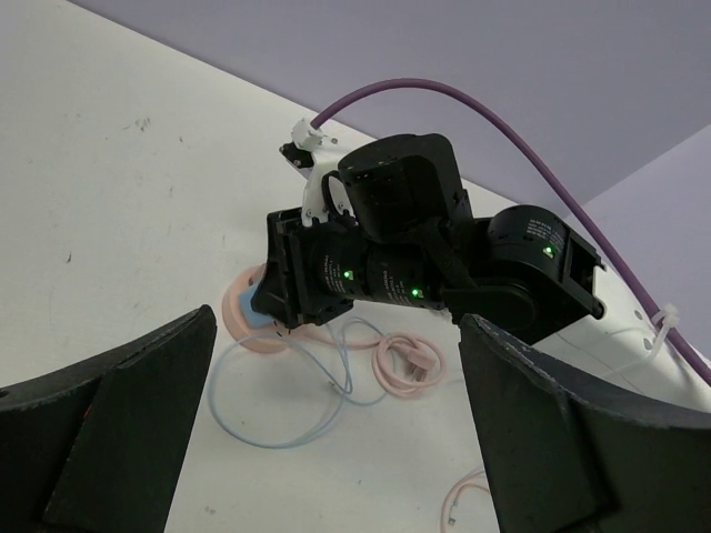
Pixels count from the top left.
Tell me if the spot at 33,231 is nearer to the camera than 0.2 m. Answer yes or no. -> no
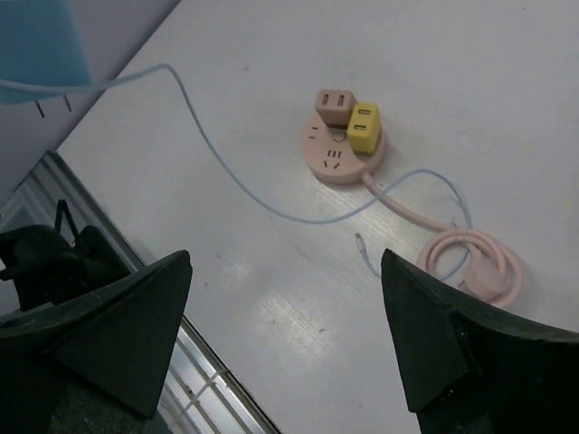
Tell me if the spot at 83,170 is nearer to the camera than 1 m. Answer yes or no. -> yes
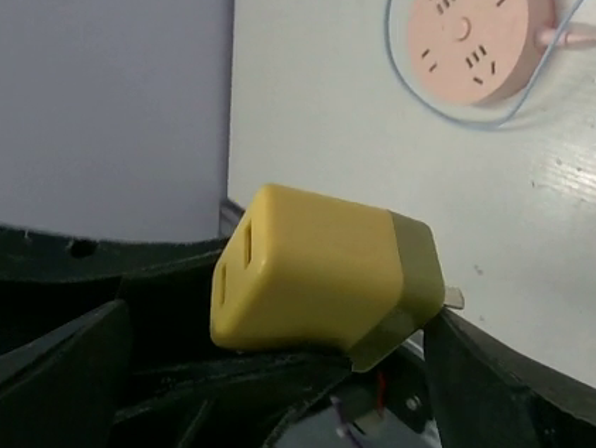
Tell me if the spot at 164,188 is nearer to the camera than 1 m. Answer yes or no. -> yes
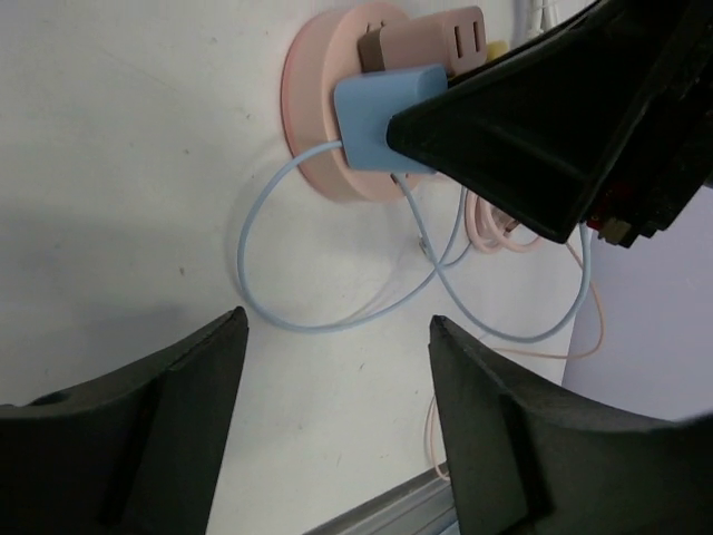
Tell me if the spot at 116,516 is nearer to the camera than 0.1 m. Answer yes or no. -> yes
